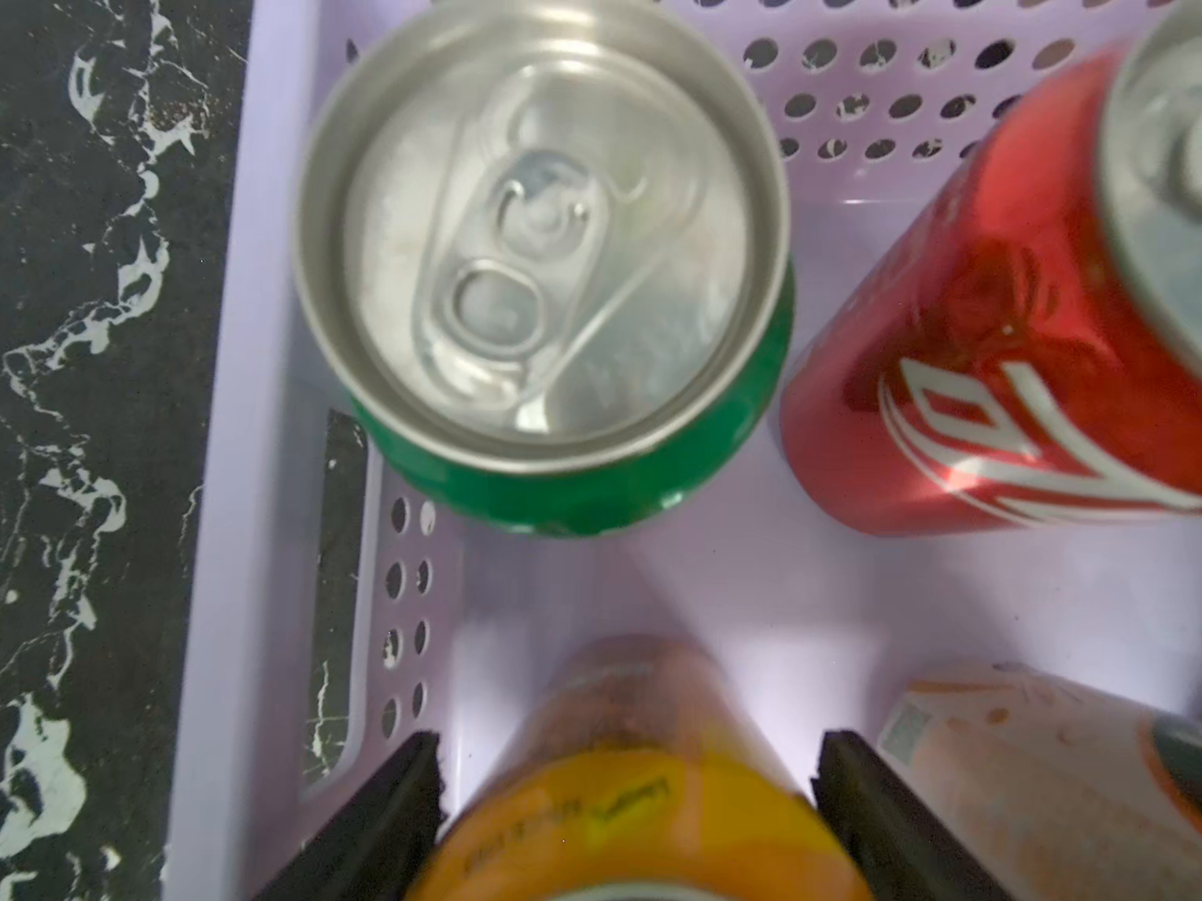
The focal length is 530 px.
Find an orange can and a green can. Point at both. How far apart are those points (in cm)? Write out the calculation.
Orange can: pixel (639, 784), depth ≈ 6.9 cm
Green can: pixel (545, 283), depth ≈ 5.8 cm
Offset across the image ≈ 5.9 cm
Depth offset = 6.9 - 5.8 = 1.1 cm
Distance = √(offset across the image² + depth offset²) = √(5.9² + 1.1²) = 6.0 cm
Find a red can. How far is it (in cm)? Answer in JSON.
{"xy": [1122, 339], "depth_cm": 5.9}
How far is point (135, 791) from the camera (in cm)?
15.7
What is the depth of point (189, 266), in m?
0.181
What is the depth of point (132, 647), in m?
0.163
